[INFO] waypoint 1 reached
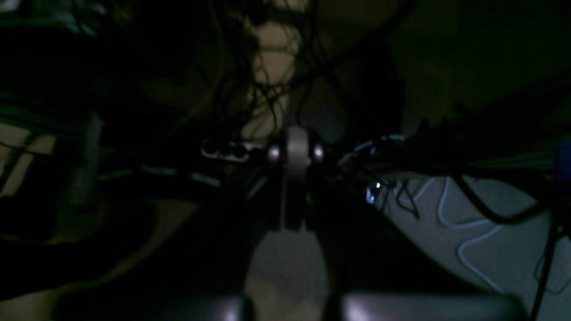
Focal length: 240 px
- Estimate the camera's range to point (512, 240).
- approximately 403 mm
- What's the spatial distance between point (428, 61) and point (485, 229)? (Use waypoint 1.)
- approximately 297 mm
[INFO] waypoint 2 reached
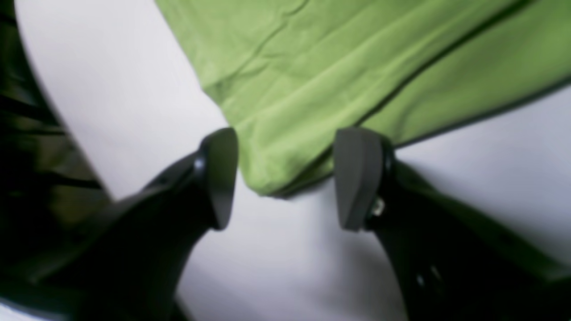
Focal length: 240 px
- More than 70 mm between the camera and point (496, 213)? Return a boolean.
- true
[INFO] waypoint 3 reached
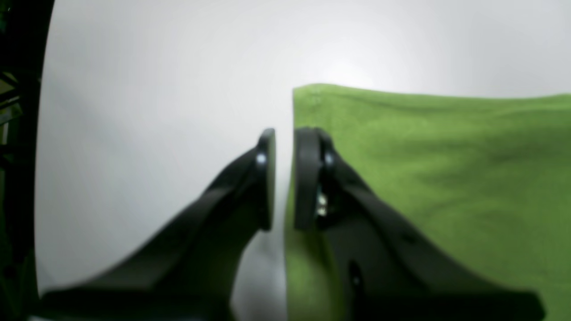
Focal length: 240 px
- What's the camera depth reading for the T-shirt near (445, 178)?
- approximately 139 mm
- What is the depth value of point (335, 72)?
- approximately 163 mm
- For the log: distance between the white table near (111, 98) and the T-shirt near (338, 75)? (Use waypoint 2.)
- approximately 271 mm
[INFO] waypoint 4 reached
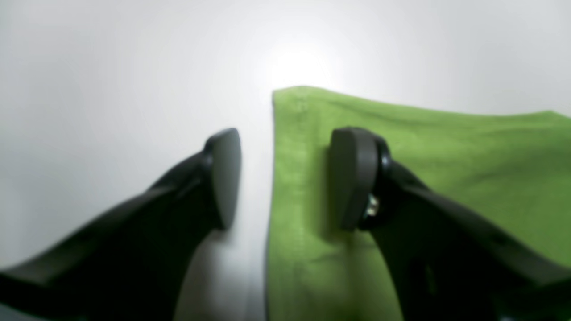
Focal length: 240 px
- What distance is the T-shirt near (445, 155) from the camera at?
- approximately 137 mm
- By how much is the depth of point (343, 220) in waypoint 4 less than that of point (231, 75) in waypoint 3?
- 86 mm
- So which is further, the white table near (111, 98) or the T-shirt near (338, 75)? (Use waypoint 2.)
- the white table
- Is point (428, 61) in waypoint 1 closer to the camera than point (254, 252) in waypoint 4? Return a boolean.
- false
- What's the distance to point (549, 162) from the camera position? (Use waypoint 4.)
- approximately 138 mm
